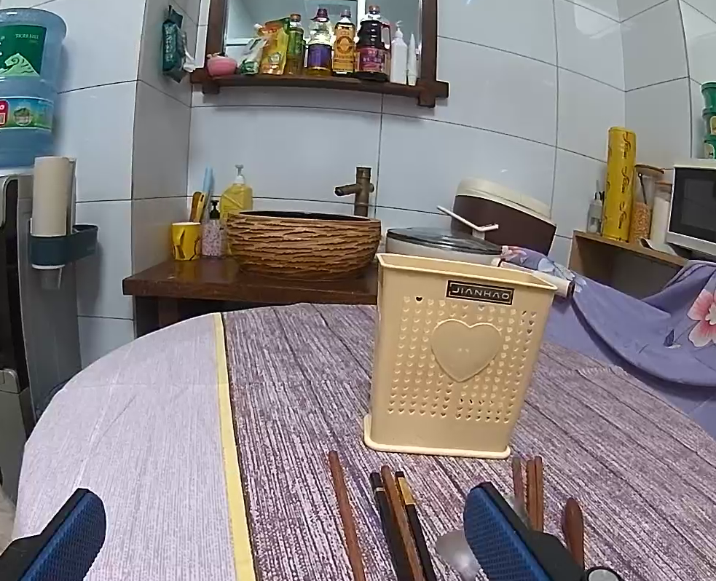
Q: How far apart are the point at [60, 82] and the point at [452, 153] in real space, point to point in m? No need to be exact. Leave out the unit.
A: 1.1
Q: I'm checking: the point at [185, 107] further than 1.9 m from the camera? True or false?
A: false
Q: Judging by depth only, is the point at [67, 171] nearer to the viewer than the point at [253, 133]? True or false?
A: true
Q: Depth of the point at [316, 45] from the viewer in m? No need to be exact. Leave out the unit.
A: 1.2
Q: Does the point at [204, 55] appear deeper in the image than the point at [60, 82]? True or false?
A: true
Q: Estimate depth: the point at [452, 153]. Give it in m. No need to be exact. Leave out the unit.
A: 1.4
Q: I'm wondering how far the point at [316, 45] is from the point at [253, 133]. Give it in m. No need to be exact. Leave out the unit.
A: 0.3
